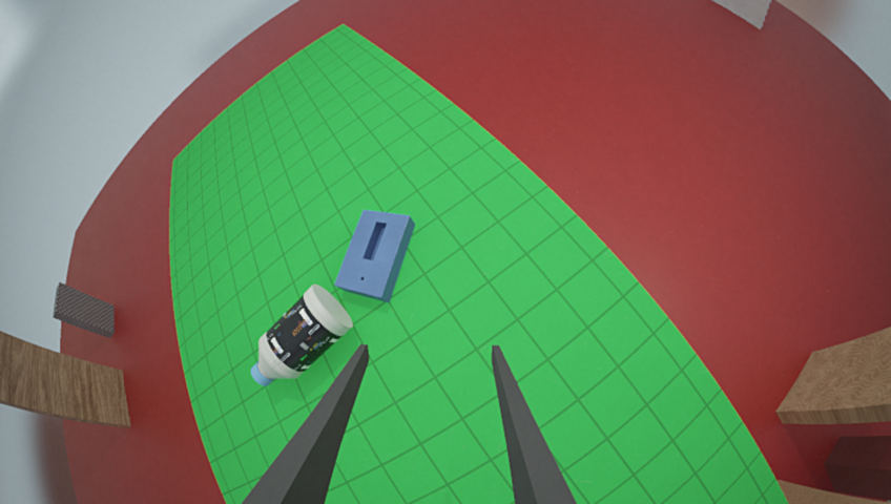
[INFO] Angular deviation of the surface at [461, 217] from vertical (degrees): 90
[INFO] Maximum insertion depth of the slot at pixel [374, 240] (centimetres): 1.8
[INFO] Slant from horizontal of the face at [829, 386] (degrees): 90
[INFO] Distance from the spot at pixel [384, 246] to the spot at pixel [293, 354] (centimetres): 16.5
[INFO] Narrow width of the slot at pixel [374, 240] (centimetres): 1.6
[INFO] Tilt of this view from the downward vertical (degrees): 27
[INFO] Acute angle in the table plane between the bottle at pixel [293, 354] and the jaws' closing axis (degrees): 41
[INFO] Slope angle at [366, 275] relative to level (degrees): 2
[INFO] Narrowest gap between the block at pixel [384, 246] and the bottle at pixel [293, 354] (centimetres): 1.3
